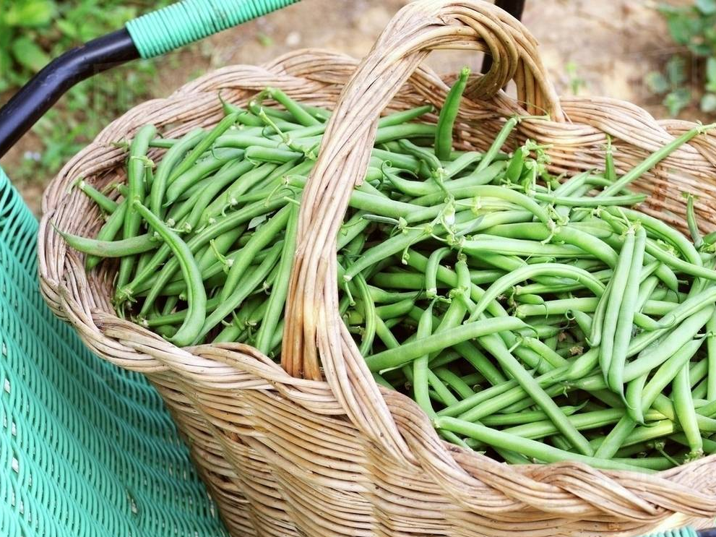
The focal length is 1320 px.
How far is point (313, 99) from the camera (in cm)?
97.0
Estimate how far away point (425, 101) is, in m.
0.94
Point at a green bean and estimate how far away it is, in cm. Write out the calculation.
Location: (525, 444)
Edge pixels: (433, 421), (648, 470)
Span in pixels = √((648 - 433)² + (470 - 421)²) = 221 px
Physical span ≈ 12.5 cm
Depth = focal length · physical span / span in pixels = 1320 · 12.5 / 221 = 74.7 cm
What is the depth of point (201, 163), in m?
0.88
